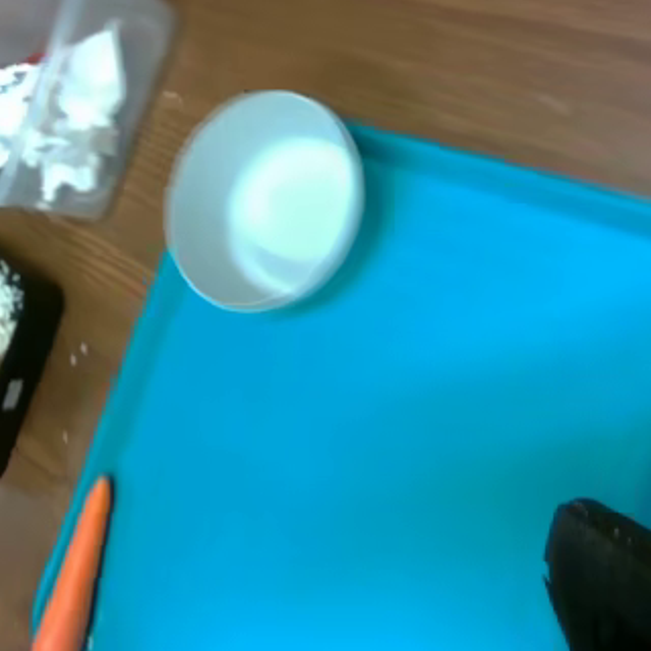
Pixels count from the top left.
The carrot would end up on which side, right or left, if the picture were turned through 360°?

left

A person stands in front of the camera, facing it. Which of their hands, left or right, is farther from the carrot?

left

